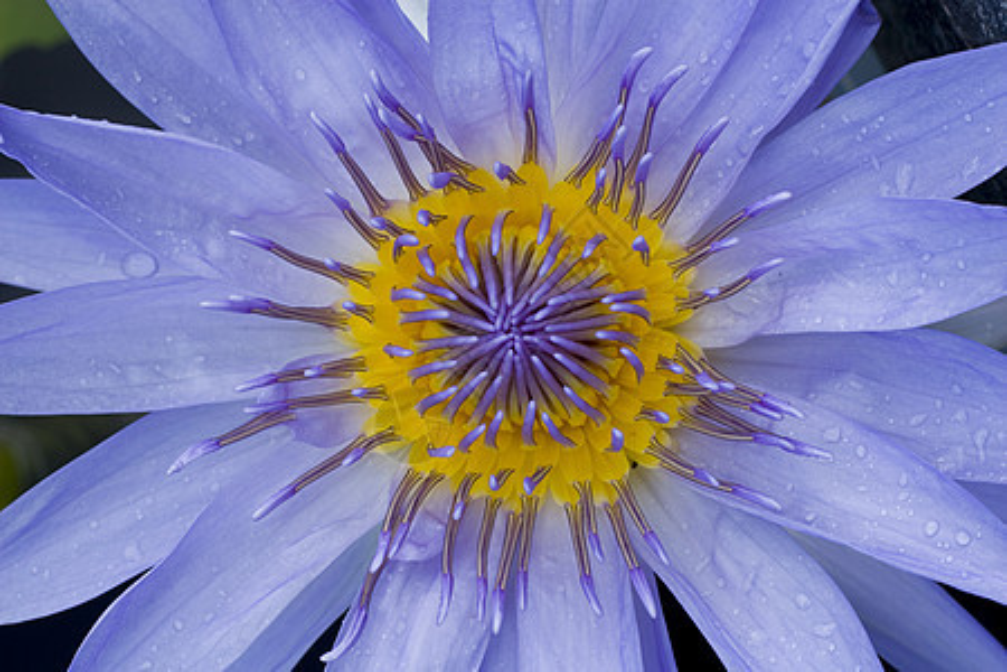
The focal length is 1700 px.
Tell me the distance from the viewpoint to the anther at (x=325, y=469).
182 mm

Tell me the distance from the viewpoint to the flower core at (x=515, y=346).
173 mm

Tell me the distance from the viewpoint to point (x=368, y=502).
187 mm

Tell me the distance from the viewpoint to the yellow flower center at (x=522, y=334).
173 mm

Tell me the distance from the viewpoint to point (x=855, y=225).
166 mm

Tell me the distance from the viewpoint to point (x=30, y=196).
192 mm

